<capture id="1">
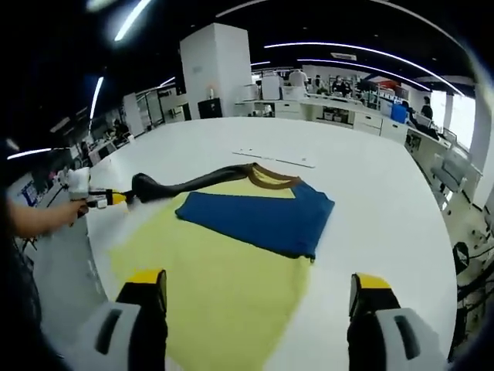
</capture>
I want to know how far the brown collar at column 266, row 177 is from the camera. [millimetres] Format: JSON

{"value_mm": 412}

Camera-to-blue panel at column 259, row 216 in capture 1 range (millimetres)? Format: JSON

{"value_mm": 308}

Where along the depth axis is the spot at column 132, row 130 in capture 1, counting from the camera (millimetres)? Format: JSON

{"value_mm": 4115}

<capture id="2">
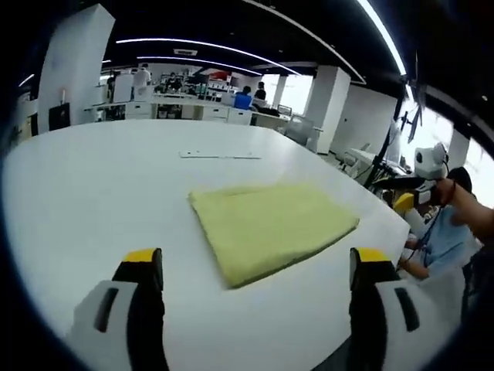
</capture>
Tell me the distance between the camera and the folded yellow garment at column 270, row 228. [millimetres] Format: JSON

{"value_mm": 301}

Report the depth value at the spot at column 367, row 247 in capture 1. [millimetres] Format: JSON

{"value_mm": 226}

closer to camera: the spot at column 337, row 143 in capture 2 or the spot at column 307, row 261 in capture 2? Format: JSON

{"value": "spot at column 307, row 261 in capture 2"}

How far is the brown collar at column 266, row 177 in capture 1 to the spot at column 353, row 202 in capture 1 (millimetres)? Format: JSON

{"value_mm": 222}

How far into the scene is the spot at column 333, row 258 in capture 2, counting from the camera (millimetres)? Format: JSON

{"value_mm": 261}

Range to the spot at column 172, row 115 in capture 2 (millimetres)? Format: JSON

{"value_mm": 3975}

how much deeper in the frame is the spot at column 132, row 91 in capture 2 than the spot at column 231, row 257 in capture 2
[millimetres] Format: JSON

{"value_mm": 1222}

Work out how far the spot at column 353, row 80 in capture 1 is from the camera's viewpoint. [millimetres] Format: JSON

{"value_mm": 3825}

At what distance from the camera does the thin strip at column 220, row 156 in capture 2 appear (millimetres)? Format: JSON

{"value_mm": 546}

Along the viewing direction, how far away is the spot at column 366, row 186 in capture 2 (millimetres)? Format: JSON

{"value_mm": 864}

